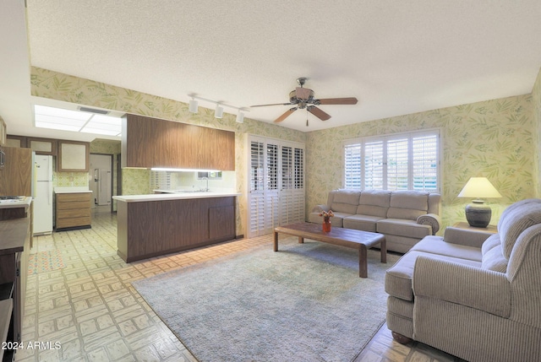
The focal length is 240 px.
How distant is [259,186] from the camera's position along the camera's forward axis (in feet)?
16.8

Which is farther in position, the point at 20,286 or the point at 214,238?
the point at 214,238

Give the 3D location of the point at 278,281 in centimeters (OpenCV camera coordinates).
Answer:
(9, 117, 277)

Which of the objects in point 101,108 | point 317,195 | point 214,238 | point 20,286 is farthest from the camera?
point 317,195

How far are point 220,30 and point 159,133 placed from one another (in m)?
2.26

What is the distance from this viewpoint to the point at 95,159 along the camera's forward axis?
26.7 feet

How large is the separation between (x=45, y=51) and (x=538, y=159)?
18.9 feet

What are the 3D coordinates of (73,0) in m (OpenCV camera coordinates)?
(-1.40, -1.29, 1.70)

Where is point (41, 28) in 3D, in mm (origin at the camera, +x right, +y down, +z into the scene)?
(-1907, -1276, 1991)

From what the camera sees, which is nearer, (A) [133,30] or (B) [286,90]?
(A) [133,30]

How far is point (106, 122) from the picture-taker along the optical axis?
427 cm

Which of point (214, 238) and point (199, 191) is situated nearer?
point (214, 238)

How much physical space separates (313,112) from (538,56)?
2.33 m

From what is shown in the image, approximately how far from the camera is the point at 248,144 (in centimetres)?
490

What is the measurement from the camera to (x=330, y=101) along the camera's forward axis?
288 centimetres

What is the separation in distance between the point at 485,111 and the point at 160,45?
4.81m

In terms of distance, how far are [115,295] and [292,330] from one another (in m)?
1.84

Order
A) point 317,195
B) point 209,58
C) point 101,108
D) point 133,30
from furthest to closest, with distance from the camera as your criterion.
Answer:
1. point 317,195
2. point 101,108
3. point 209,58
4. point 133,30

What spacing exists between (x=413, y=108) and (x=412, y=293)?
12.0ft

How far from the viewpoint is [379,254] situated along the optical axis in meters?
3.82

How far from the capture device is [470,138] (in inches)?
158

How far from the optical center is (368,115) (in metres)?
4.71

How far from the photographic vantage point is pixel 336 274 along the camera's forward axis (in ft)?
9.69
